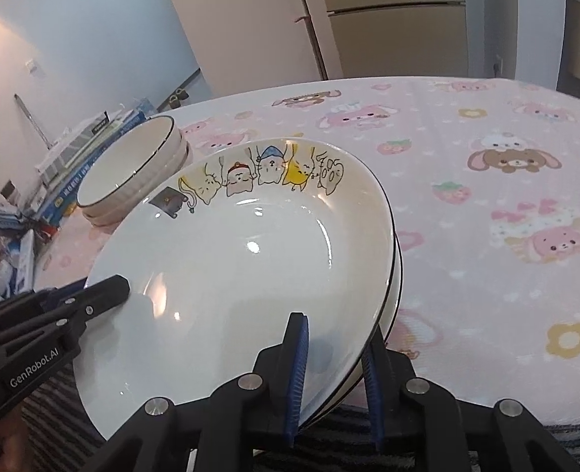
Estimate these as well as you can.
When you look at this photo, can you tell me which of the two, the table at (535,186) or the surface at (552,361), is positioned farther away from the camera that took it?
the table at (535,186)

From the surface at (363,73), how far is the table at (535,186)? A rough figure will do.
1105 mm

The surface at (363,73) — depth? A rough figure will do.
1112 mm

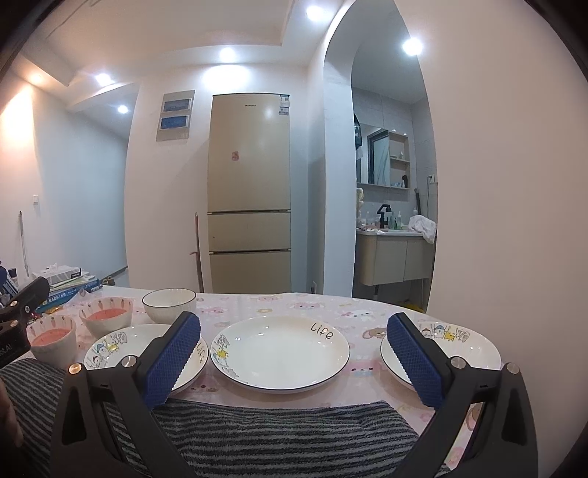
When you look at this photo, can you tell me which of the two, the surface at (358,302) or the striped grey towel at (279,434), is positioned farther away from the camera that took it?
the surface at (358,302)

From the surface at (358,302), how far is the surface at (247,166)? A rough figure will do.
1090 mm

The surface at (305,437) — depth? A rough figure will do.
138 mm

